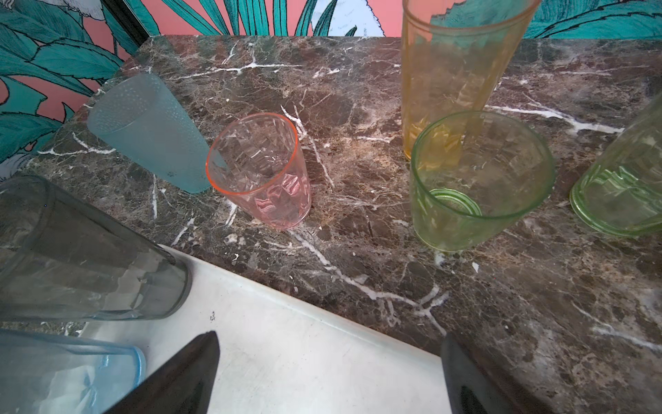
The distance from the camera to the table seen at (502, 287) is 198 mm.
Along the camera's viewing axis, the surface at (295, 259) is 246 mm out.
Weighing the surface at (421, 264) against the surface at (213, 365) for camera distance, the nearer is the surface at (213, 365).
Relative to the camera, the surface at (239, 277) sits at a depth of 234 mm.
